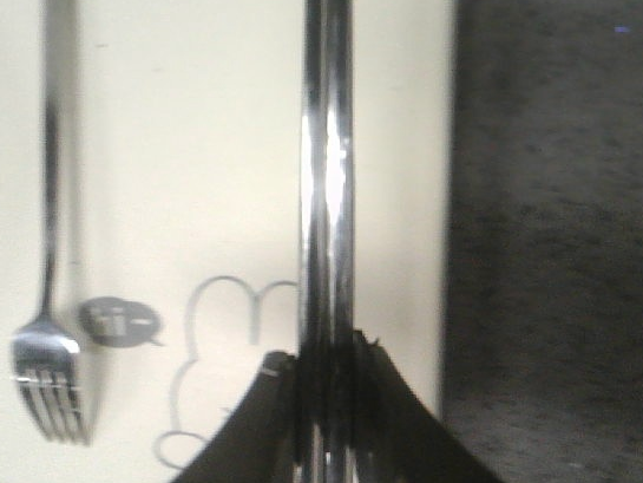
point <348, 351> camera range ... 11.2 centimeters
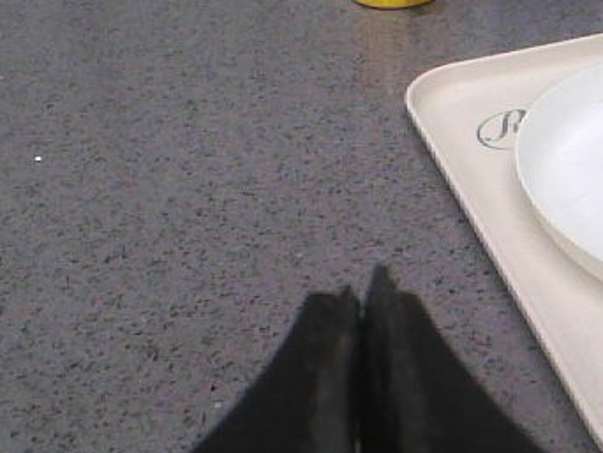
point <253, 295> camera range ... 34.9 centimeters
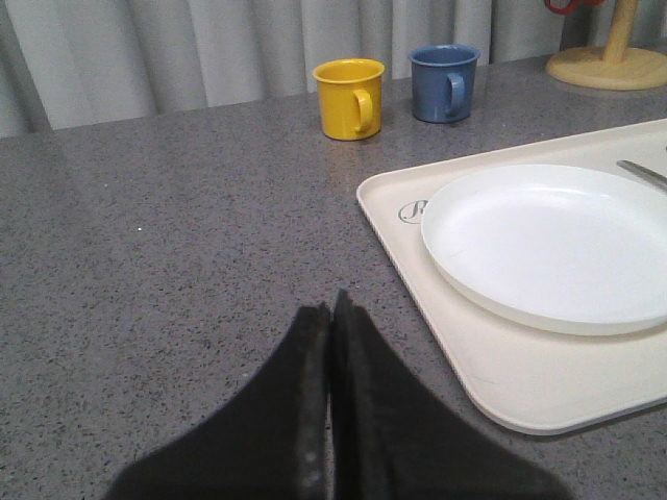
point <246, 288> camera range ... 36.4 centimeters
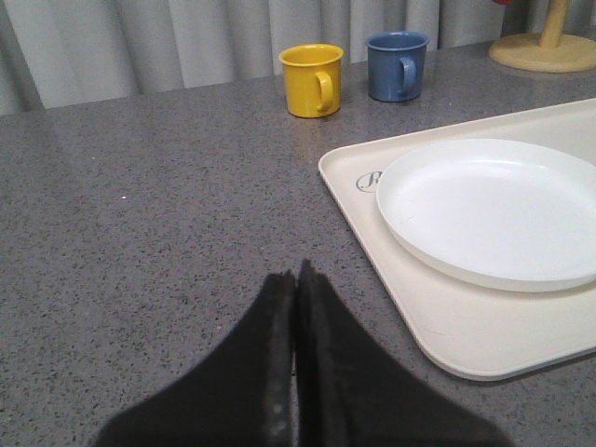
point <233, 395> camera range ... 6.6 centimeters
